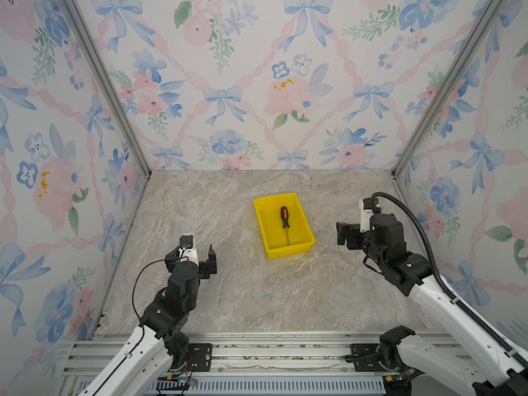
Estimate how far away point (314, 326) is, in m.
0.814
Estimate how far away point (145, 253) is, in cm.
96.9
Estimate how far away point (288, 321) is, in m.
0.824
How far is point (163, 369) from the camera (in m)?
0.622
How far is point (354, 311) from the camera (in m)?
0.840
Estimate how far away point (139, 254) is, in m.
0.967
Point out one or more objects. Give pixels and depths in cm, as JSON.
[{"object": "orange black handled screwdriver", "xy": [285, 214], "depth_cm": 103.8}, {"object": "yellow plastic bin", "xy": [278, 240], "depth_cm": 99.3}, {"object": "aluminium base rail", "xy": [242, 364], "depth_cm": 75.1}]
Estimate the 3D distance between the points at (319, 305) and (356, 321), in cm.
12.1
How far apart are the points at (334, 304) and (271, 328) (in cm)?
22.1
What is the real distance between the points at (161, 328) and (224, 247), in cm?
44.4
